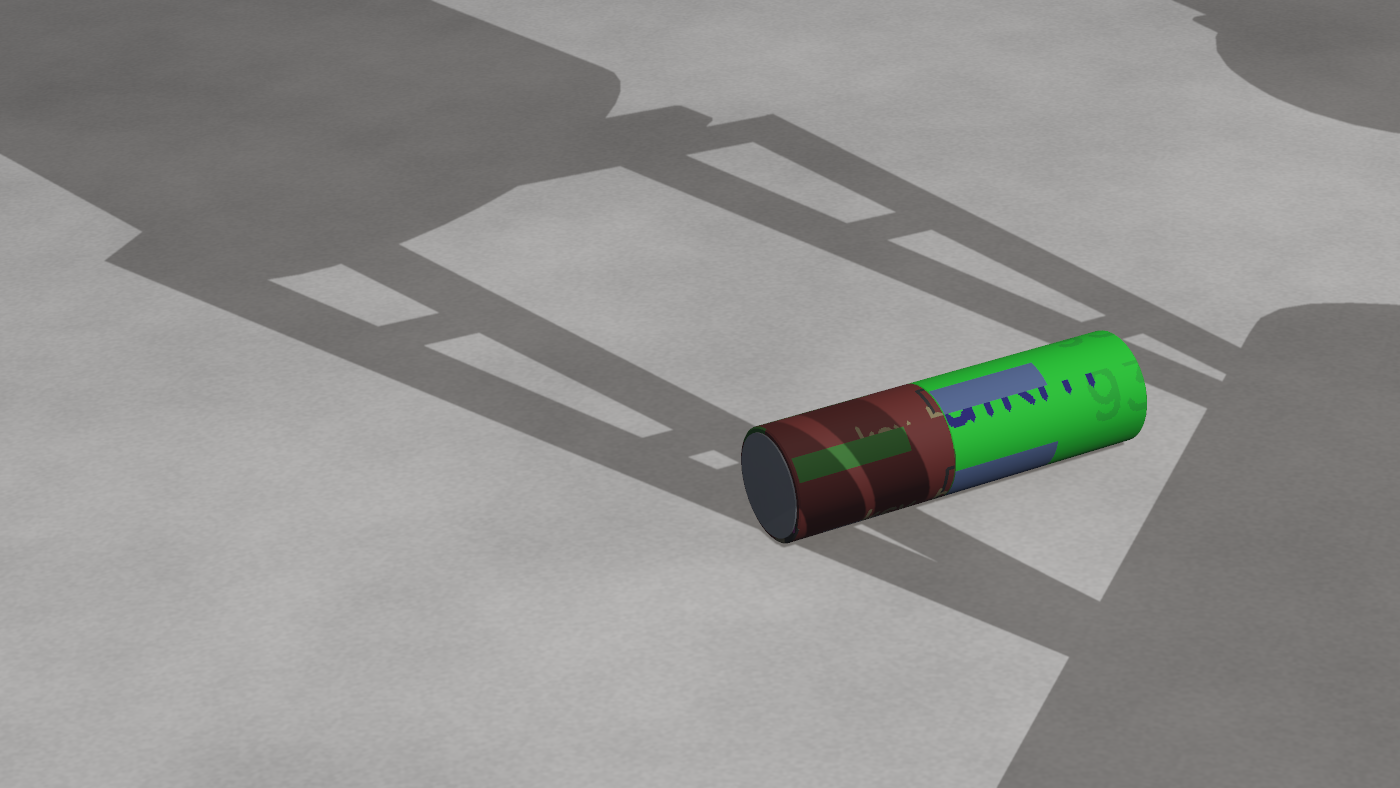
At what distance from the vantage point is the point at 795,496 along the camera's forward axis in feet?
0.99

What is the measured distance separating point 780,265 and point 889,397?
0.249ft

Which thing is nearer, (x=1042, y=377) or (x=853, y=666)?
(x=853, y=666)

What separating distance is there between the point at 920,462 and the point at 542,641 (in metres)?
0.05

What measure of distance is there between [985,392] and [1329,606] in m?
0.05

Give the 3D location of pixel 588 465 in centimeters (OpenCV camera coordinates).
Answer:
(-1.4, 0.9, 32.8)

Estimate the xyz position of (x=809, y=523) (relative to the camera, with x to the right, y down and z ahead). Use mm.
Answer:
(13, 15, 303)

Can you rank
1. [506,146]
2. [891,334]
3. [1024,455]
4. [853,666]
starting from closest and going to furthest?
[853,666] < [1024,455] < [891,334] < [506,146]

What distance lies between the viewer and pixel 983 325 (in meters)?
0.36

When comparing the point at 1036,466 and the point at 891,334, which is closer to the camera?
the point at 1036,466

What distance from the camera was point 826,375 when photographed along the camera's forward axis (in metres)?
0.35

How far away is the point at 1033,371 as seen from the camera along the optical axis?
31.6 centimetres

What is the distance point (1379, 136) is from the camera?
0.42 metres

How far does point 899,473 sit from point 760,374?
1.89 inches

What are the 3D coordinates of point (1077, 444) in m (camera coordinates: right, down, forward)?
(0.046, 0.006, 0.318)

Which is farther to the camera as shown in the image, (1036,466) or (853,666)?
(1036,466)

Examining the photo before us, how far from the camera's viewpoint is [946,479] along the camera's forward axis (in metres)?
0.31

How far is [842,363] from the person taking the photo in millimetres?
352

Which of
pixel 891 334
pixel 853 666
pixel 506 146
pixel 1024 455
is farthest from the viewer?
pixel 506 146

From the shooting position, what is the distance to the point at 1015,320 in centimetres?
36.2

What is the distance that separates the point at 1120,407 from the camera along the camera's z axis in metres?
0.32

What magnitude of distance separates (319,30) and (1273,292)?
20.4cm
